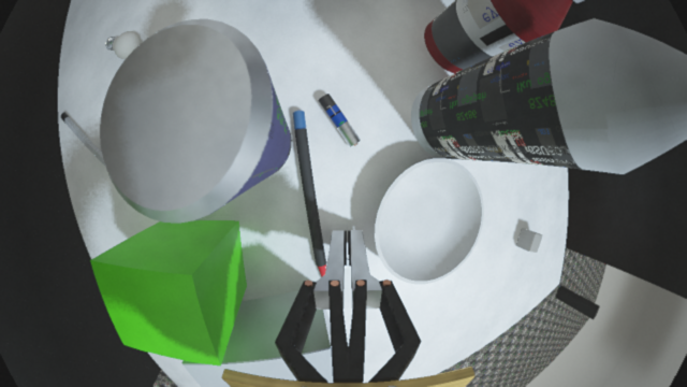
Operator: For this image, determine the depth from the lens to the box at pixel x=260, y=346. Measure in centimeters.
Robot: 12.6
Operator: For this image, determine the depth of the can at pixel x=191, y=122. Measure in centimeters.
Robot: 4.2
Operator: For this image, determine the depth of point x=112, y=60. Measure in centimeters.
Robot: 12.5
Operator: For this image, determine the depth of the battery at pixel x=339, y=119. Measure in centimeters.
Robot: 16.9
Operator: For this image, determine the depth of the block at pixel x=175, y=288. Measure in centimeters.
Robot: 8.3
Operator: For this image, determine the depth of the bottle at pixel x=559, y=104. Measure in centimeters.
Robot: 5.9
